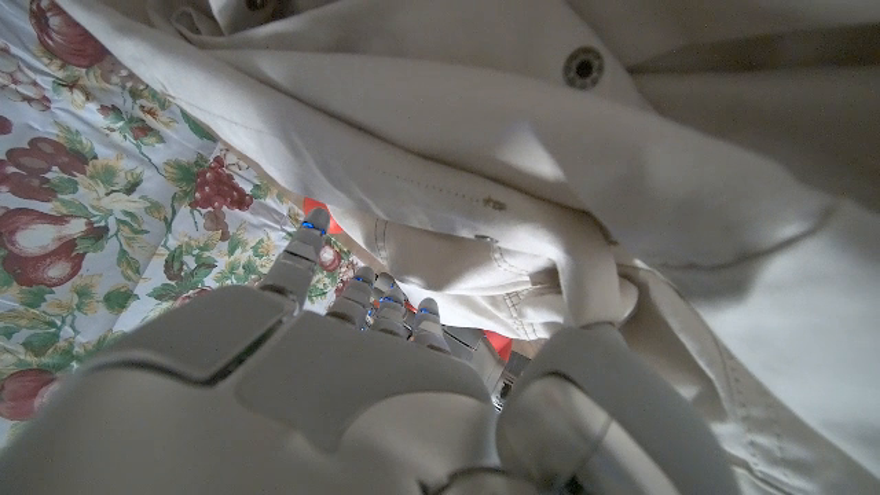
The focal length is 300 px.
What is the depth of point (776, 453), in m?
0.098
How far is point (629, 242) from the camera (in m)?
0.086
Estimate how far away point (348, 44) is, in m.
0.103
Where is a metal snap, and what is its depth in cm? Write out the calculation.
Location: (585, 63)
Edges: (564, 68), (602, 68)
Apparent size = 602 - 564 = 38 px
True size ≈ 1.0 cm
Depth = focal length * true size / apparent size = 300 * 1.0 / 38 = 7.9 cm
